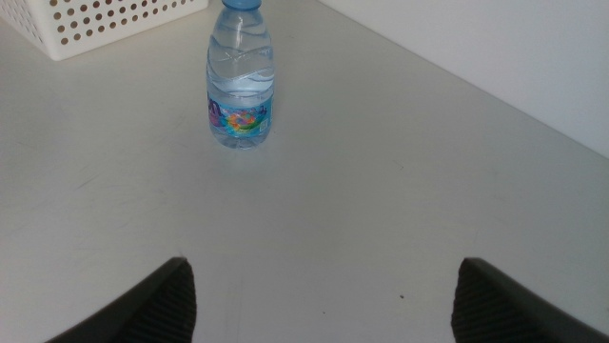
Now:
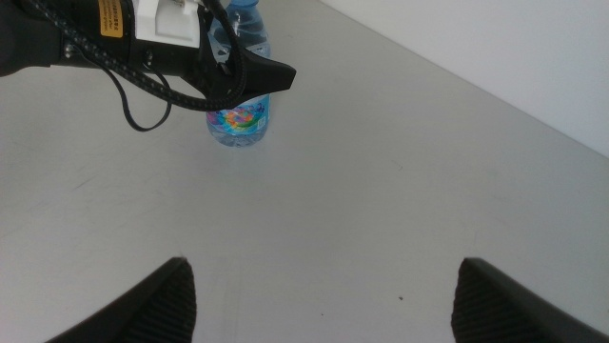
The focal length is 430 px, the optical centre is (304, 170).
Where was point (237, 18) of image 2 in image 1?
moved
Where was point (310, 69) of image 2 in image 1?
[312, 69]
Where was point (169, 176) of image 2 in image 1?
[170, 174]
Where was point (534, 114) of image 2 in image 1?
[534, 116]
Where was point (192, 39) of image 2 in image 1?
moved
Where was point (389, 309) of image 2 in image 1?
[390, 307]
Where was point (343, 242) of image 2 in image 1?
[344, 241]
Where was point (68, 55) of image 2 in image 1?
moved
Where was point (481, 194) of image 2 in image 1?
[481, 195]
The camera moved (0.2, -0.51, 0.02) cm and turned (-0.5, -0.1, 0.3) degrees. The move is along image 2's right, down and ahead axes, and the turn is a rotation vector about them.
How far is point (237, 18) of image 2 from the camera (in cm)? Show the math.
In image 1: it moved, so can't triangulate
Estimated depth: about 36.5 cm
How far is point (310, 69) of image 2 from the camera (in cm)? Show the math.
In image 1: (312, 69)
Lens distortion: small
With the camera's turn undone = (312, 69) rotated by (0.5, 0.1, -0.3) degrees = (312, 65)
Shift in y = 65 - 69 = -4 px, too small to triangulate
Estimated depth: about 57.0 cm
